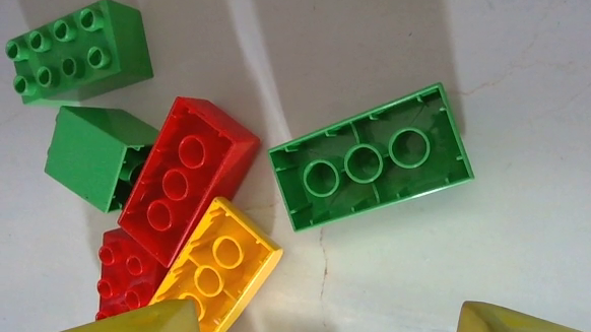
<question>Is it false or true that the green lego at (396, 152) lies on the side of the green brick at (100, 146) opposite the right?</question>
<answer>False.</answer>
<question>Should the operator aim the camera further left or right to push the green lego at (396, 152) out of the frame sooner?</question>
<answer>Left.</answer>
<question>Nudge the green brick at (100, 146) a little leftward in the picture: are the yellow brick at (228, 258) and the green brick at (100, 146) then further apart or closer together?</question>
<answer>Further apart.</answer>
<question>If this photo were flipped upside down, would the green brick at (100, 146) appear above the yellow brick at (228, 258)?</question>
<answer>No.</answer>
